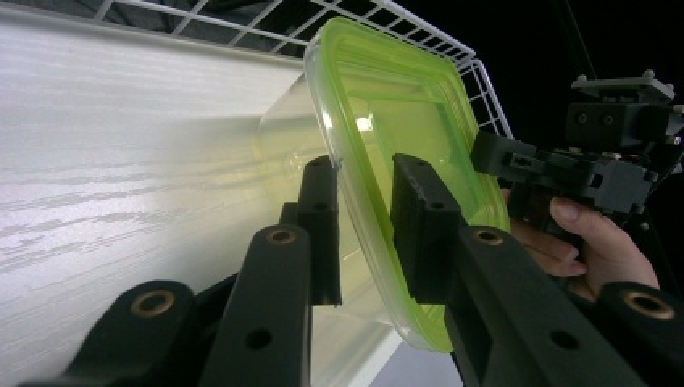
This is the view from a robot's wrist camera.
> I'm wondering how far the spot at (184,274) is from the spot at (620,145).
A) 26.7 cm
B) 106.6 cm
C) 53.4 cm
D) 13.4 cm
A) 26.7 cm
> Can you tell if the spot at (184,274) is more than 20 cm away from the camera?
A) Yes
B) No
B) No
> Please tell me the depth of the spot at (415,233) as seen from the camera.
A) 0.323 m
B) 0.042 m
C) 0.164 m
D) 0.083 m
D) 0.083 m
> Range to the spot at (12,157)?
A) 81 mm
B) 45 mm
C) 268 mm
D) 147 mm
A) 81 mm
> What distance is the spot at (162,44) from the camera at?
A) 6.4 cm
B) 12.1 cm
B) 12.1 cm
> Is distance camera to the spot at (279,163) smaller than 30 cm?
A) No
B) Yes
B) Yes
